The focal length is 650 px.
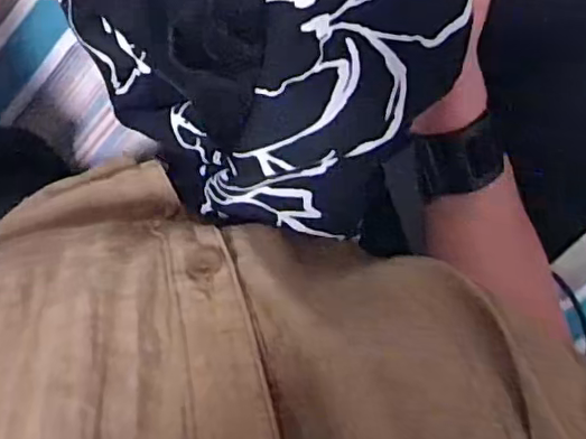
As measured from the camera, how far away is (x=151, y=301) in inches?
9.21

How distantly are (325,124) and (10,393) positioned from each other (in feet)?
0.447

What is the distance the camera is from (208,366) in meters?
0.224

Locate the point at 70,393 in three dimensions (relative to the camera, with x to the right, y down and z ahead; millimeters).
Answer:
(-66, 49, 200)

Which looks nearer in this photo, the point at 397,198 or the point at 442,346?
the point at 442,346

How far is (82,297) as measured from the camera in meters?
0.225

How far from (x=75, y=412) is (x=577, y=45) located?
410mm

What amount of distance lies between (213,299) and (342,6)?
11.4cm

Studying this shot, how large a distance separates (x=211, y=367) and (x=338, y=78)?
0.110 metres

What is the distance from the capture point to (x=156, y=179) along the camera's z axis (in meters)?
0.339

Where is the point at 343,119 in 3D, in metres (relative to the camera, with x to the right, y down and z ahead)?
(0.019, -0.040, 0.248)

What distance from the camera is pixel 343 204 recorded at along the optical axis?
28.7 cm

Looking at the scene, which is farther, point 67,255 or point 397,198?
point 397,198

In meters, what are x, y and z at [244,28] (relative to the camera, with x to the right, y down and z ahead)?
(-0.017, -0.067, 0.218)

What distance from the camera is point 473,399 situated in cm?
22.7

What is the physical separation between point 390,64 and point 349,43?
22 millimetres

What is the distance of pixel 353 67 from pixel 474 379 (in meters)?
0.115

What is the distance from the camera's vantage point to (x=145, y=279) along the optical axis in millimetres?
238

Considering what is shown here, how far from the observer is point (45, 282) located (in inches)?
9.18

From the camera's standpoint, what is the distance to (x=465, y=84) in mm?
332
